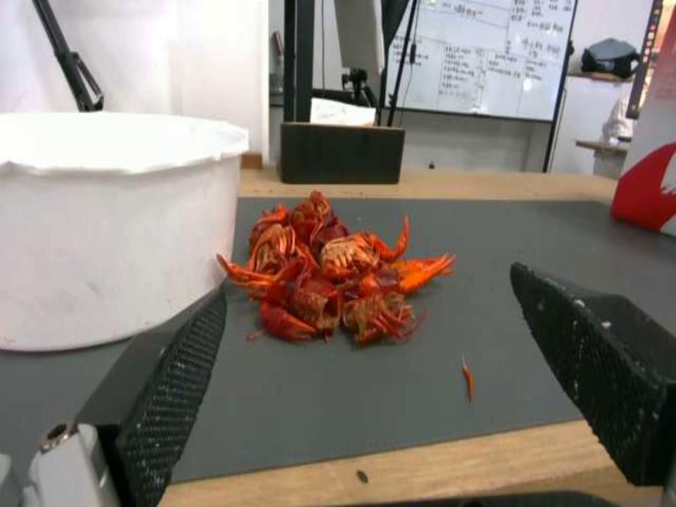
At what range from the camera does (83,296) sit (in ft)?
0.65

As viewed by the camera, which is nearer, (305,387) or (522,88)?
(305,387)

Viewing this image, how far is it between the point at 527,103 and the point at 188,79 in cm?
294.5

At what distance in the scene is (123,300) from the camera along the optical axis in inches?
8.31

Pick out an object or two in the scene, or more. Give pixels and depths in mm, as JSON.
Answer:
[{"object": "white bowl", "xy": [105, 226], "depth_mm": 188}]

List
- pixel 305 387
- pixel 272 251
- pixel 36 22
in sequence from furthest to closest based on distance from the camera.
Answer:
pixel 36 22 → pixel 272 251 → pixel 305 387

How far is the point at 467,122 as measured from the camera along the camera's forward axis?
10.121ft

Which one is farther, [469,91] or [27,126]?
[469,91]

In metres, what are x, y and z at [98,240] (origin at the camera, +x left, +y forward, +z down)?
(0.134, 0.189, -0.008)

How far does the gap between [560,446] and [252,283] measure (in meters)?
0.21

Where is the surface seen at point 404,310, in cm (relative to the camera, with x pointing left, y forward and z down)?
(-5.1, 25.8, 2.9)

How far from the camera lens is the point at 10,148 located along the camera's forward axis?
27.8 centimetres

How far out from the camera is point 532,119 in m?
2.88

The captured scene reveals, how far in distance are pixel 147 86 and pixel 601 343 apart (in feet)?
2.51

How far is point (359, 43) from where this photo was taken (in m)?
1.35

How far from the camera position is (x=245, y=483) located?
0.15 meters

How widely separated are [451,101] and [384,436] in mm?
2817

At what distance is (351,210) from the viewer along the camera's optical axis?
0.50 m
